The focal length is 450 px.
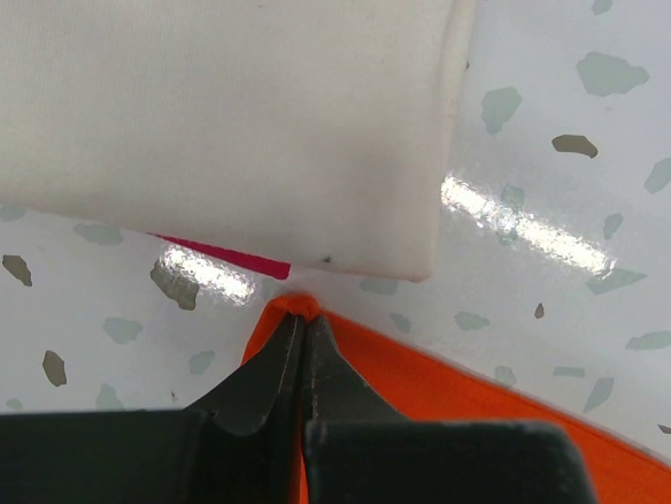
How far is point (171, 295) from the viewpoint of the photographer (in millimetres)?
152

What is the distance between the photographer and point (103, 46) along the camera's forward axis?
8.5cm

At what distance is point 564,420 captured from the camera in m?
0.157

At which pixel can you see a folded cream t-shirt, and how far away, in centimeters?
[209, 97], 9.0 centimeters

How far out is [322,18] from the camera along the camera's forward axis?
0.090m

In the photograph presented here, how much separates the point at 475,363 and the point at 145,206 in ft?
0.381

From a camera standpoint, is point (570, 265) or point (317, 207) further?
point (570, 265)

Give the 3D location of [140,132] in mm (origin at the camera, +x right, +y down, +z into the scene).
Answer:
(-39, -24, 90)

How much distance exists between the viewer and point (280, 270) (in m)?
0.132

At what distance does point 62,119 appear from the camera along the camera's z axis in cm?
8.7

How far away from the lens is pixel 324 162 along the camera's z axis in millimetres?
95

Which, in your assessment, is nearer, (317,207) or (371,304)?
(317,207)

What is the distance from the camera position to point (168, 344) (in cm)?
15.6

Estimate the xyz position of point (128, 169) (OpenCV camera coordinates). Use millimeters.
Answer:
(-43, -17, 91)

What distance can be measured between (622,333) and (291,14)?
142 mm

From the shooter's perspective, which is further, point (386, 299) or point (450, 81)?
point (386, 299)

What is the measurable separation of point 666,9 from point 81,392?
226 millimetres

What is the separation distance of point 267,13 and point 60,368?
14.3 cm
